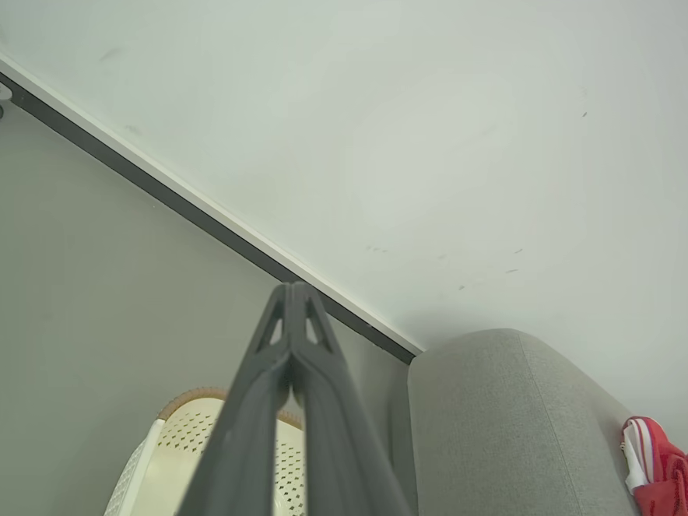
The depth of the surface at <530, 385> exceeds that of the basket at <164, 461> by 16.4 centimeters.
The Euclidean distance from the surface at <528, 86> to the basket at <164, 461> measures 72.0 centimeters.
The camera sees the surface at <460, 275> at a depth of 78.1 centimeters.
